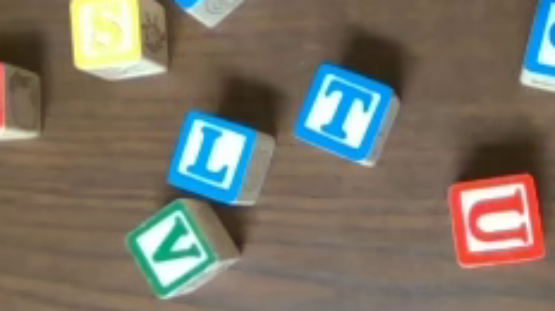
To put the green-framed cube at [185, 247] dead centre, is aiming the camera a bit more to the left the correct fix? -> Yes.
Pushing the green-framed cube at [185, 247] leftward: does that bring it nearer the image centre? -> No.
Compared with panning left, does panning the camera right carry less or more chance of the yellow-topped cube at [116, 15] blocking the middle of the view? -> Less.
